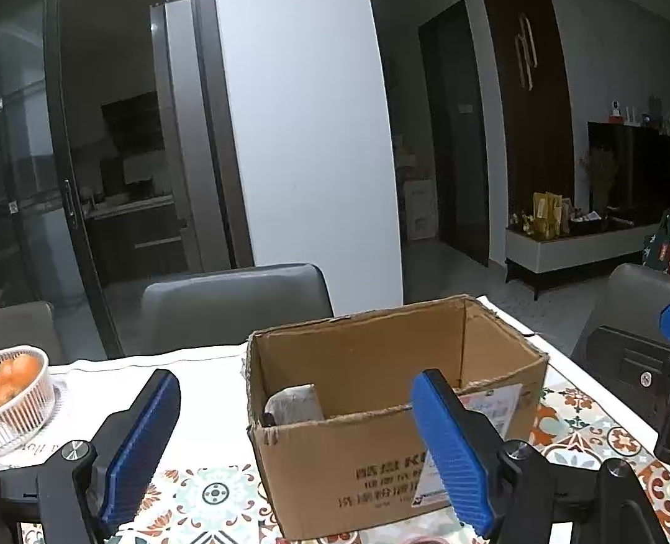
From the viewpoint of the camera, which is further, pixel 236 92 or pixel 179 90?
pixel 179 90

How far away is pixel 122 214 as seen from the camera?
9.905 feet

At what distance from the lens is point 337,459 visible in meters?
0.243

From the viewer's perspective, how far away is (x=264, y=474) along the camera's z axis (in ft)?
0.794

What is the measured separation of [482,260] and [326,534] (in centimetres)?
292.9

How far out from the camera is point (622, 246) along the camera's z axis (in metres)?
2.208

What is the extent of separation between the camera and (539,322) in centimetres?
196.0

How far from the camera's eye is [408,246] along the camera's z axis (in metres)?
3.505

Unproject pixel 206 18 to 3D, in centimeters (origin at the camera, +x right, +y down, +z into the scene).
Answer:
(-44.8, -94.3, 112.3)

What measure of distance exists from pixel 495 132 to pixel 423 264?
1199mm

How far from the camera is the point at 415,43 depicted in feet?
10.419

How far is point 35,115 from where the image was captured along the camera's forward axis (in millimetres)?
1157

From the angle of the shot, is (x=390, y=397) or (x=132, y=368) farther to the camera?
(x=132, y=368)

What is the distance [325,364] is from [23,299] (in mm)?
1784

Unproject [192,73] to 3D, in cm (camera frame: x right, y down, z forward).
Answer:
(-54.7, -79.7, 129.5)

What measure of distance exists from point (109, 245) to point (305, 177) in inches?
101.39

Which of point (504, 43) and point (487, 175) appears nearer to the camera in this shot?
point (504, 43)

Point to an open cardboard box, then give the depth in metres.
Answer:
[399,449], 0.252 metres
